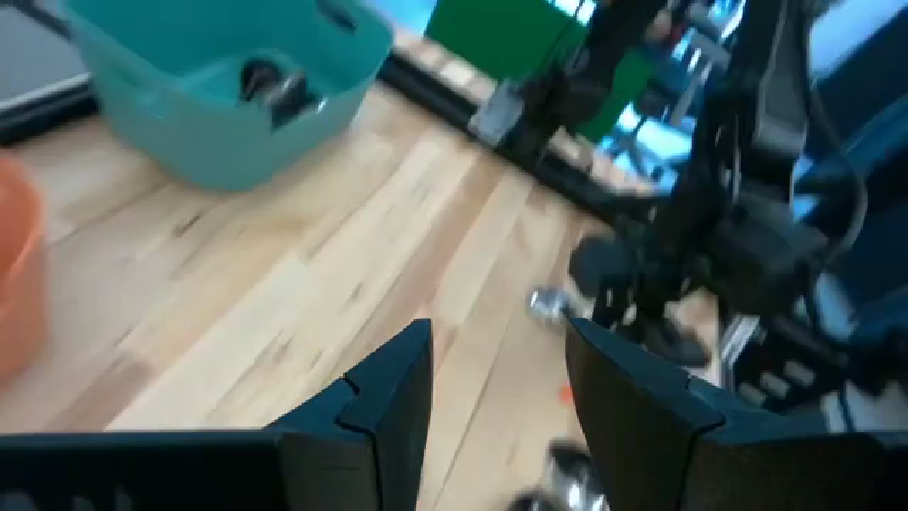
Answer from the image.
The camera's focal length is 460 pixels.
How far in front of the tool tip does the orange bin at (23, 320) sit along the approach axis, ignoring sideways offset, in inches?
Looks like 5.2 inches.

Where does the orange bin at (23, 320) sit, left or right, with respect to the gripper?
From what I can see, left.

